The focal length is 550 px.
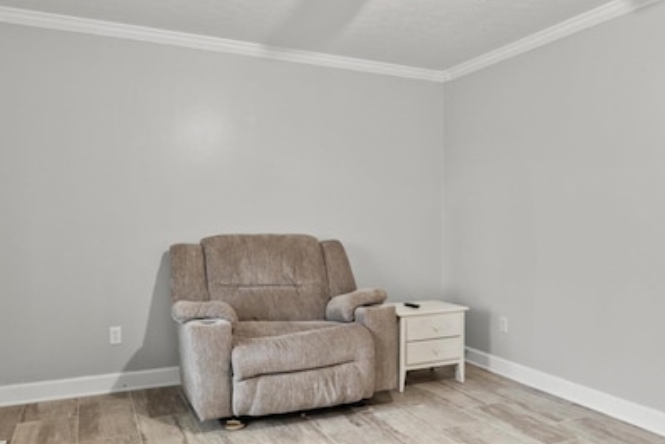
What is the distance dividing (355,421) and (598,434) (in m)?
1.32

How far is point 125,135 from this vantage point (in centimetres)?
370

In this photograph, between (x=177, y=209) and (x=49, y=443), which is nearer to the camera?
(x=49, y=443)

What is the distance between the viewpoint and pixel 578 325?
357 centimetres

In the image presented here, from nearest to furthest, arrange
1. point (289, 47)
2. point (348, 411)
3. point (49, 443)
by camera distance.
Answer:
point (49, 443)
point (348, 411)
point (289, 47)

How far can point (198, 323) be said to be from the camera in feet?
10.1

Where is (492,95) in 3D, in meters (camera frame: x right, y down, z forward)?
(1.24, -0.99, 4.28)

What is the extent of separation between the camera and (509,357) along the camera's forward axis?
409 centimetres

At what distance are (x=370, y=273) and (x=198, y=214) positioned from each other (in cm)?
147

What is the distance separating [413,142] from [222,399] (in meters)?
2.68

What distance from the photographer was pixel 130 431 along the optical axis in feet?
9.98

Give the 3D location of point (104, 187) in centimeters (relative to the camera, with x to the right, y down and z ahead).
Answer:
(-153, -23, 365)

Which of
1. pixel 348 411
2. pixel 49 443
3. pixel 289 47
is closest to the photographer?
pixel 49 443

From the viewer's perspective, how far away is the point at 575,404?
3518 millimetres

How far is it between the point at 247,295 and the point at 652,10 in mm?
2956

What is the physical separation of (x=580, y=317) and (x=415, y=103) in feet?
7.08

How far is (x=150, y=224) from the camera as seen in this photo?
378 cm

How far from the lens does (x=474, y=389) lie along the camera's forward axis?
3.82m

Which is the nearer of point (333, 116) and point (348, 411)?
point (348, 411)

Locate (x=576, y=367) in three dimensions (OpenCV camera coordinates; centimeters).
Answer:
(155, 92, 358)

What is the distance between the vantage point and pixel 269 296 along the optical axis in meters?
3.78

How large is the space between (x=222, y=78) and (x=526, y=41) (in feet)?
7.15
